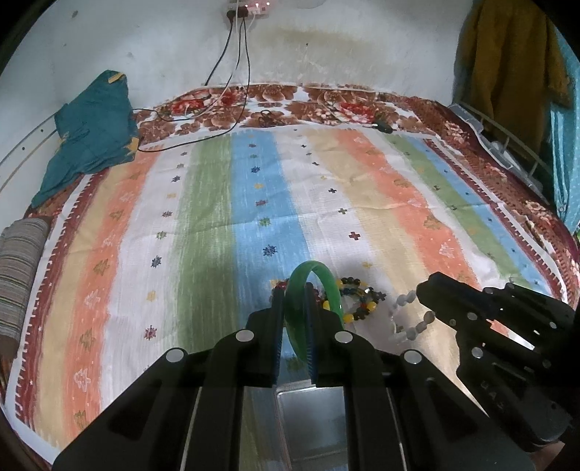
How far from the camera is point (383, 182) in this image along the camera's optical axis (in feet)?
1.612

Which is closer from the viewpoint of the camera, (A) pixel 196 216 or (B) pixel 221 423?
(B) pixel 221 423

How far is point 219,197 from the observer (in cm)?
43.1

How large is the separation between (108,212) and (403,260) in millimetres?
616

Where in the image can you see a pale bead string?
(408, 313)

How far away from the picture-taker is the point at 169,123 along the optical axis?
0.672 meters

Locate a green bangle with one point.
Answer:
[328,282]

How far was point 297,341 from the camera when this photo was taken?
0.397 ft

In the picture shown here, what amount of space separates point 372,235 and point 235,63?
34.67 inches

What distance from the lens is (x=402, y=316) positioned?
0.276m

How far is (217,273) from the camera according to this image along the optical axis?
31.7 cm

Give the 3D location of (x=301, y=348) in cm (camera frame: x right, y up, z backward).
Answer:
(0.6, -6.7, -12.1)

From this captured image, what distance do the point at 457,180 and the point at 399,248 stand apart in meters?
0.459

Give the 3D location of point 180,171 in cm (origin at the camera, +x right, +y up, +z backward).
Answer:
(-26.9, 15.9, -49.2)

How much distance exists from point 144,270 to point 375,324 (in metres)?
0.358

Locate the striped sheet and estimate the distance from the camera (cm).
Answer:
(381,203), 43.8 cm

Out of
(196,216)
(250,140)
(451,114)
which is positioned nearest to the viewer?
(196,216)

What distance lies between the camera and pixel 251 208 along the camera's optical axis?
415 millimetres

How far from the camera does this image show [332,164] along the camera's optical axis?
0.532 meters

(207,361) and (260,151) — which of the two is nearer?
(207,361)
